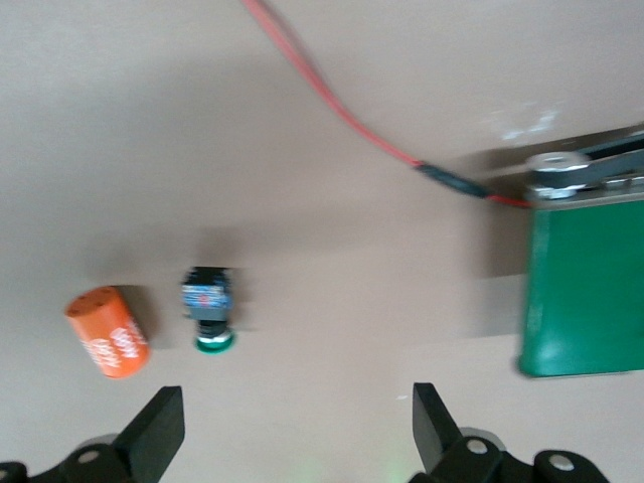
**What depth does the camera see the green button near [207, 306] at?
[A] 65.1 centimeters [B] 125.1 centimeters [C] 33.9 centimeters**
[C] 33.9 centimeters

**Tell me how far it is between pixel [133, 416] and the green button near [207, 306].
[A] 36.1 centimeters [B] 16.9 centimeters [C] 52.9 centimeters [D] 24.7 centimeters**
[D] 24.7 centimeters

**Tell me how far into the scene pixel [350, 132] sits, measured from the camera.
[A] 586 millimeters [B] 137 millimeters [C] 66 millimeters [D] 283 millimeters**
[D] 283 millimeters

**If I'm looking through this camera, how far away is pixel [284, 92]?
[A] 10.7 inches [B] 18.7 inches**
[A] 10.7 inches

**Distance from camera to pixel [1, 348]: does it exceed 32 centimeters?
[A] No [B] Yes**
[B] Yes

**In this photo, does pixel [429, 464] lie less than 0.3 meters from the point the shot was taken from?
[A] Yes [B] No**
[A] Yes

